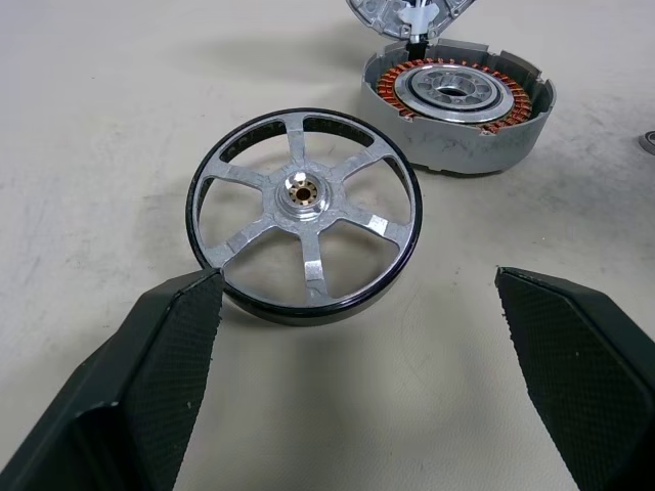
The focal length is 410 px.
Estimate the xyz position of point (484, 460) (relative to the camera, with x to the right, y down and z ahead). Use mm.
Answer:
(42, 57, 106)

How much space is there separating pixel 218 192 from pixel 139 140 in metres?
0.060

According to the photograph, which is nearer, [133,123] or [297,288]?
[297,288]

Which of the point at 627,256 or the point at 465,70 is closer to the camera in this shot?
the point at 627,256

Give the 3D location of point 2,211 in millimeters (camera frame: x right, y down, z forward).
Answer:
(-135, -15, 166)

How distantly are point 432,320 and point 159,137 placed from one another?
15.6 cm

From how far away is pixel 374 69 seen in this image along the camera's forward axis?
0.679 ft

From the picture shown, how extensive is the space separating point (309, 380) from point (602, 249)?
12.6 cm

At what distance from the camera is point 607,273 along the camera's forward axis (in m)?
0.150

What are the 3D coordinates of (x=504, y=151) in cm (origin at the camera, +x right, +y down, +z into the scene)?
(7.7, -4.2, 17.6)

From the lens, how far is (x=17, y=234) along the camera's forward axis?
0.158 m

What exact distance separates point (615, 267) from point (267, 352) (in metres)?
0.133

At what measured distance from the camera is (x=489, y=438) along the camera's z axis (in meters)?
0.109

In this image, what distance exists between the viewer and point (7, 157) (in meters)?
0.188

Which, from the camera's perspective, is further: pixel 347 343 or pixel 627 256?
pixel 627 256

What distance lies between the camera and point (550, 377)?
0.265ft

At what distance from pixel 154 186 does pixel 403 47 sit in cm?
15.0

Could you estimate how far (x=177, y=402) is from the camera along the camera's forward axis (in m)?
0.072

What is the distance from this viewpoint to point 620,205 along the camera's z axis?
0.575ft

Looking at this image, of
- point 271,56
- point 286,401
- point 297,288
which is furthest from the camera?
point 271,56

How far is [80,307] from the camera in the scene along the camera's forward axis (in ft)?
0.445

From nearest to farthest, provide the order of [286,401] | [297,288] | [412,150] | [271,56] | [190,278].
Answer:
[190,278]
[286,401]
[297,288]
[412,150]
[271,56]

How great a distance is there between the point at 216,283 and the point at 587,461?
0.082 metres
